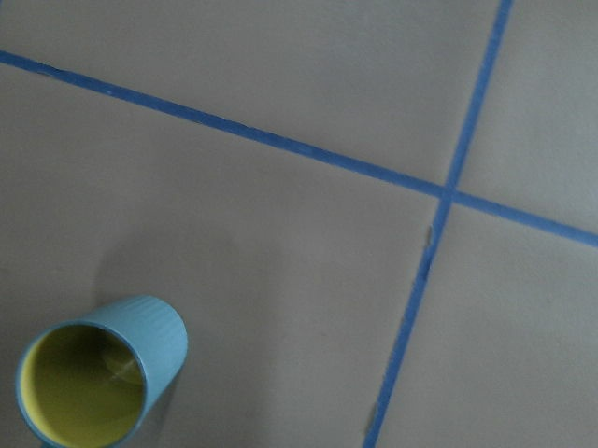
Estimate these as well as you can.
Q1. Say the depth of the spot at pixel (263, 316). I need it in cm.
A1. 35.8 cm

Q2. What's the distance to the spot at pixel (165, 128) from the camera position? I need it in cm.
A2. 35.6 cm

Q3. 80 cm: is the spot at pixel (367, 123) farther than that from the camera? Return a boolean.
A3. false

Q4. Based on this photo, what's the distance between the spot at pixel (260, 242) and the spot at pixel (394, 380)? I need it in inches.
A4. 6.3 in

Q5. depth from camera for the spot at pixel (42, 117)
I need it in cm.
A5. 35.8 cm

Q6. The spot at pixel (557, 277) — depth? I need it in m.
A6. 0.352 m

